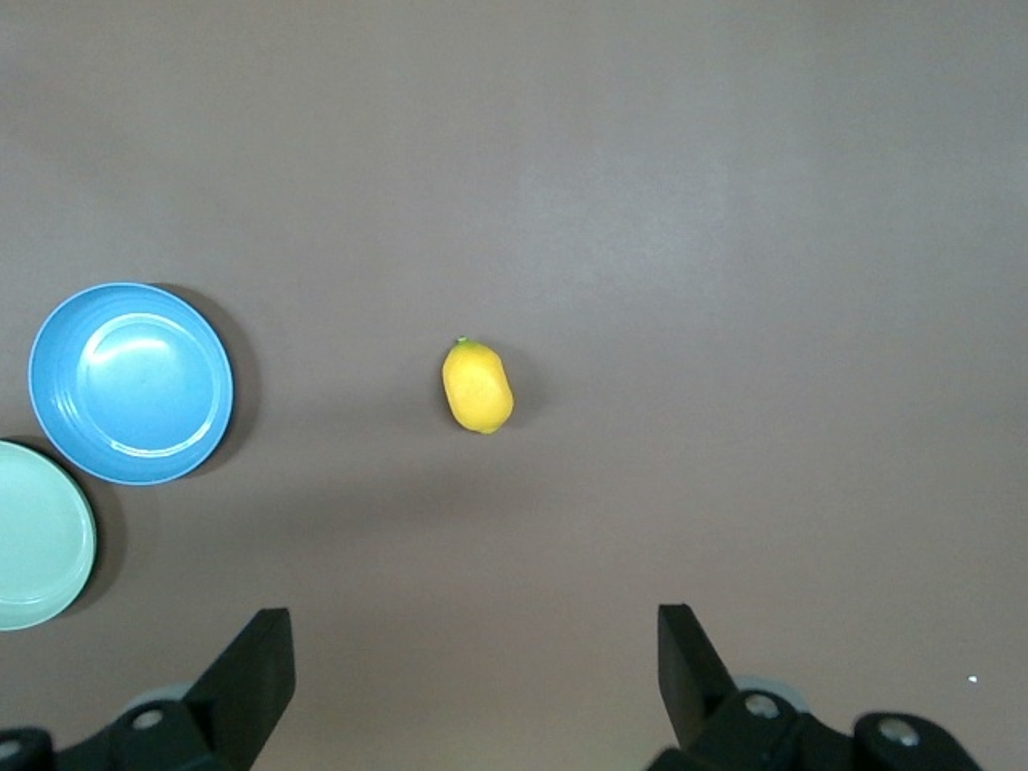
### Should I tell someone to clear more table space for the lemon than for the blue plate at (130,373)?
no

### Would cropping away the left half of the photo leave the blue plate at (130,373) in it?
no

